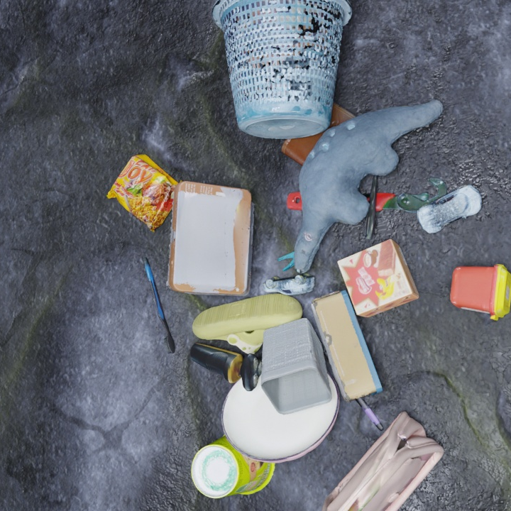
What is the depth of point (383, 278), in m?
1.00
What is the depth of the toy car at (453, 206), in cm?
103.3
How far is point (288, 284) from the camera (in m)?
1.09
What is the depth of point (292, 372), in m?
0.97
